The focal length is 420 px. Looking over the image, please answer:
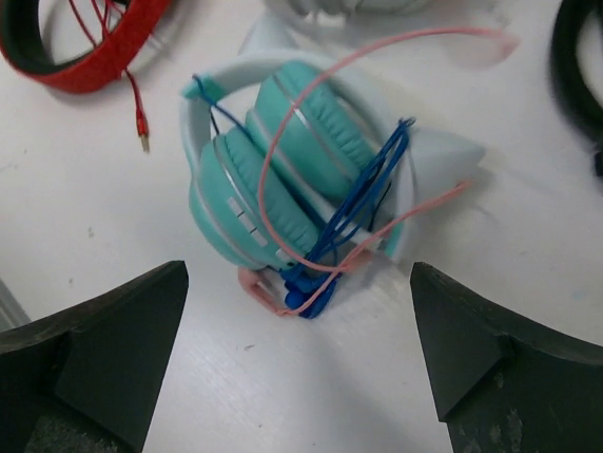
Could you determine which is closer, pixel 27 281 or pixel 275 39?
pixel 275 39

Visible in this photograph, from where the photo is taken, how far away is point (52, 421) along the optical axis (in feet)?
0.252

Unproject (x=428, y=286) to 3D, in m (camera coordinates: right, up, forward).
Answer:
(0.039, -0.019, 0.127)

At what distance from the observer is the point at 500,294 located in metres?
0.233

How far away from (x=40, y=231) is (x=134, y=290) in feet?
0.971

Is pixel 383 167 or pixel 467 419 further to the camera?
pixel 383 167

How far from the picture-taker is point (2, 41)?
14.31 inches

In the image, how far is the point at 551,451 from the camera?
6.6cm

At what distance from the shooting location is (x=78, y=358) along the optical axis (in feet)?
0.276

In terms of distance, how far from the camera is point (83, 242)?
335 mm

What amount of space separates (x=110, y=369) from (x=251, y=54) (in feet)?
0.673

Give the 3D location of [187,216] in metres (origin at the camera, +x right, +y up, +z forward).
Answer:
(-0.085, 0.007, 0.310)

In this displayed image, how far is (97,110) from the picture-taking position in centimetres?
36.5

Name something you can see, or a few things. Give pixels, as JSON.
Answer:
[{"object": "dark blue cord", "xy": [356, 190]}]

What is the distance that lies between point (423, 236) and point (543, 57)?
0.454 feet

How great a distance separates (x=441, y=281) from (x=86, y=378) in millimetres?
93

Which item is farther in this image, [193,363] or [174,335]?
[193,363]

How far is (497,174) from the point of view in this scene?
0.814 ft
